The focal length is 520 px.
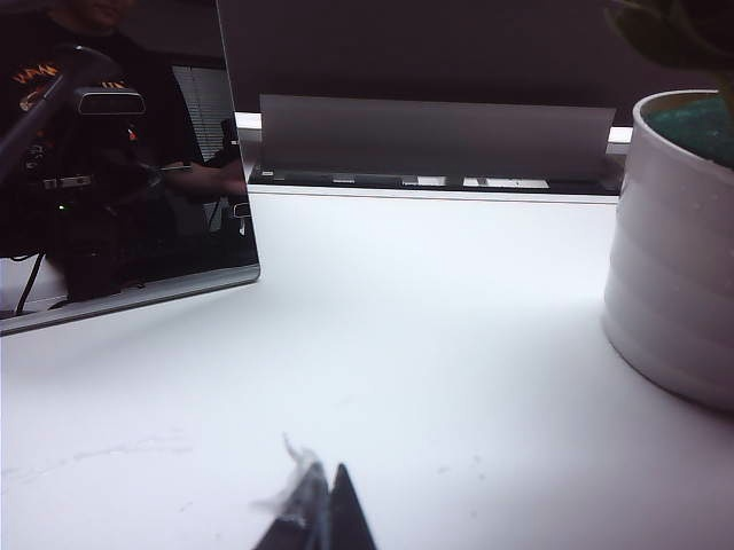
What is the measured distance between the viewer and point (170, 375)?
29.1cm

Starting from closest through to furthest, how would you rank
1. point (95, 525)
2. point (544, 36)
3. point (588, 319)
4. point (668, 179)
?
point (95, 525) → point (668, 179) → point (588, 319) → point (544, 36)

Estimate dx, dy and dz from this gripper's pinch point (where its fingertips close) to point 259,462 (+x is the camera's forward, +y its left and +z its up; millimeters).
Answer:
(151, 46, -50)

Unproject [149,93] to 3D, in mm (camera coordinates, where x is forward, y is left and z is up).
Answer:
(294, 128, 103)

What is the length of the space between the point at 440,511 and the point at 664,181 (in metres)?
0.18

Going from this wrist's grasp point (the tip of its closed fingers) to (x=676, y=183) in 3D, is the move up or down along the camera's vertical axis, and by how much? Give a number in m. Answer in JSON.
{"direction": "up", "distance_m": 0.080}

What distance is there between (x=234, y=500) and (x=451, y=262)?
9.05 inches

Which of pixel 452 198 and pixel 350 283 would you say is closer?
pixel 350 283

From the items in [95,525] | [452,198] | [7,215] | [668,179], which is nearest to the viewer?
[95,525]

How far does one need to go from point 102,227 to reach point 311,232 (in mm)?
158

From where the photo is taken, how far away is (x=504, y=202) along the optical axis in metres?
0.48

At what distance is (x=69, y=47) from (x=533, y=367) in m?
0.31

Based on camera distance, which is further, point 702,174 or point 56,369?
point 56,369

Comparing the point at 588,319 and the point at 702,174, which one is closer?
the point at 702,174

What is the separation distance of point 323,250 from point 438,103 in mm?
249

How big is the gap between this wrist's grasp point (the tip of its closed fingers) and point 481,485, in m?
0.17

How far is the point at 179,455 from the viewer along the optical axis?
24.8cm

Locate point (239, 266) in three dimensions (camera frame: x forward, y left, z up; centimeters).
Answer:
(36.0, 9.5, 0.7)

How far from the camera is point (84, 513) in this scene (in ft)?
0.73

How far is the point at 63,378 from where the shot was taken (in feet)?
0.94

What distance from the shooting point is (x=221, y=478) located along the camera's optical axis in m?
0.24

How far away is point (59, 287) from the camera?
0.32 meters

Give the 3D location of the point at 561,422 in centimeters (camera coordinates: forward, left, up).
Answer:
(27.2, -9.6, -7.6)

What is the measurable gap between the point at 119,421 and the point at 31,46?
0.639ft

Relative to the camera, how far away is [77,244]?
0.31m

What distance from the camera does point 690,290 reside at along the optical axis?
0.823 ft

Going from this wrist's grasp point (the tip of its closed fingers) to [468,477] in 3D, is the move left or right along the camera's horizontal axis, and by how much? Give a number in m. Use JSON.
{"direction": "right", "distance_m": 0.052}
